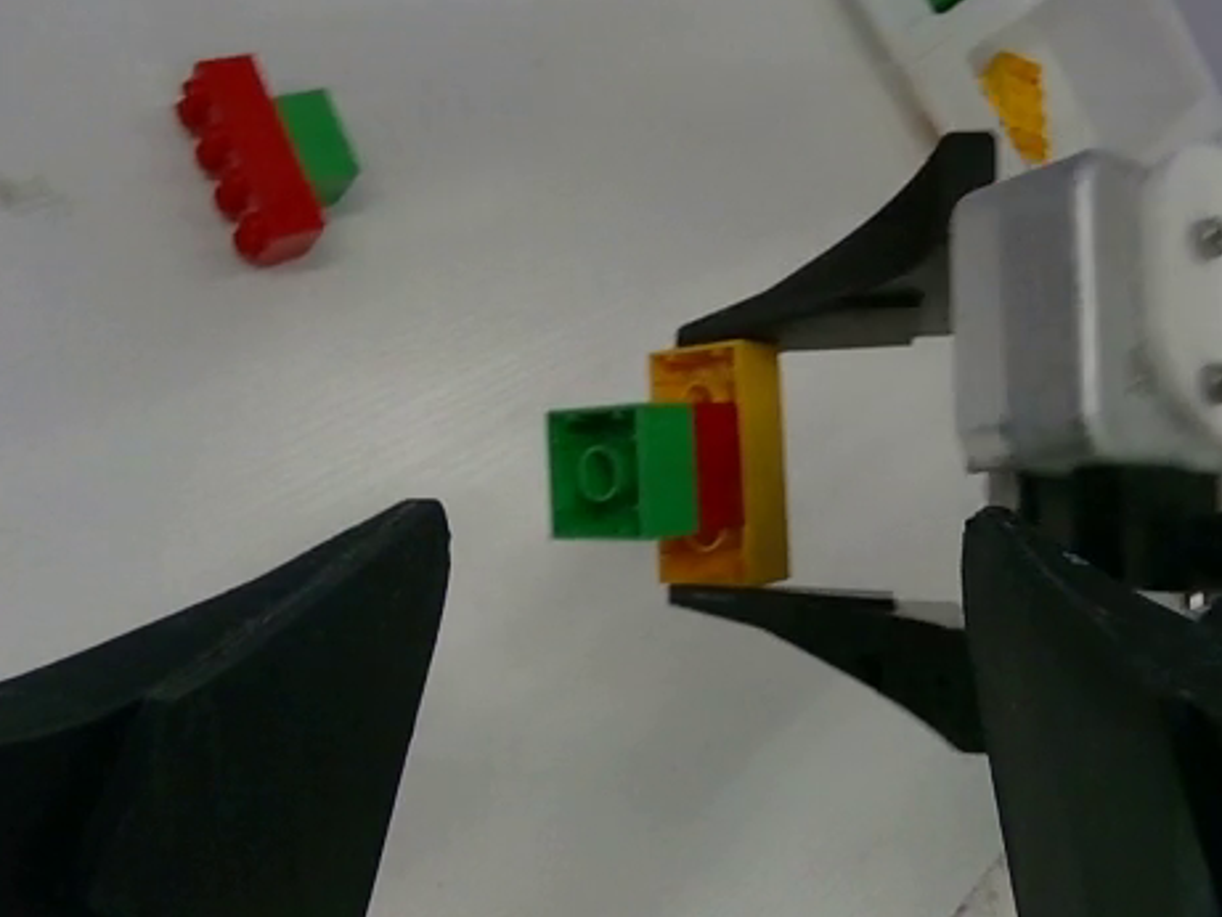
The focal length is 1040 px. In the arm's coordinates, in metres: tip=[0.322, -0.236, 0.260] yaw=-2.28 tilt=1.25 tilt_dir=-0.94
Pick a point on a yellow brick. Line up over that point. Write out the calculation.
Yellow brick: at (735, 372)
Going straight down, the gripper lands at: (300, 634)
Gap right in the image ≈ 0.065 m
Gap up in the image ≈ 0.060 m
Image right, in the arm's axes = (cos(yaw), sin(yaw)) = (cos(-2.28), sin(-2.28)) = (-0.651, -0.759)
Image up, in the arm's axes = (-sin(yaw), cos(yaw)) = (0.759, -0.651)
Move = gap right · image right + gap up · image up = 0.065 · (-0.651, -0.759) + 0.060 · (0.759, -0.651) = (0.003, -0.088) m
Goal = tip + move = (0.322, -0.236) + (0.003, -0.088) = (0.325, -0.324) m
Distance to move = √(0.003² + (-0.088)²) = 0.088 m
Already lined up (within 0.02 m)? 0.088 ≥ 0.02, so no
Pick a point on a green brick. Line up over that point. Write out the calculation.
Green brick: at (624, 459)
Going straight down, the gripper lands at: (300, 634)
Gap right in the image ≈ 0.032 m
Gap up in the image ≈ 0.032 m
Image right, in the arm's axes = (cos(yaw), sin(yaw)) = (cos(-2.28), sin(-2.28)) = (-0.651, -0.759)
Image up, in the arm's axes = (-sin(yaw), cos(yaw)) = (0.759, -0.651)
Move = gap right · image right + gap up · image up = 0.032 · (-0.651, -0.759) + 0.032 · (0.759, -0.651) = (0.003, -0.045) m
Goal = tip + move = (0.322, -0.236) + (0.003, -0.045) = (0.325, -0.281) m
Distance to move = √(0.003² + (-0.045)²) = 0.045 m
Already lined up (within 0.02 m)? 0.045 ≥ 0.02, so no
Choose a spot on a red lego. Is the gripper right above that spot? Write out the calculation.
Red lego: at (229, 112)
Going straight down, the gripper lands at: (300, 634)
Gap right in the image ≈ -0.050 m
Gap up in the image ≈ 0.161 m
Image right, in the arm's axes = (cos(yaw), sin(yaw)) = (cos(-2.28), sin(-2.28)) = (-0.651, -0.759)
Image up, in the arm's axes = (-sin(yaw), cos(yaw)) = (0.759, -0.651)
Move = gap right · image right + gap up · image up = -0.050 · (-0.651, -0.759) + 0.161 · (0.759, -0.651) = (0.155, -0.067) m
Goal = tip + move = (0.322, -0.236) + (0.155, -0.067) = (0.477, -0.303) m
Distance to move = √(0.155² + (-0.067)²) = 0.169 m
Lined up (within 0.02 m)? 0.169 ≥ 0.02, so no
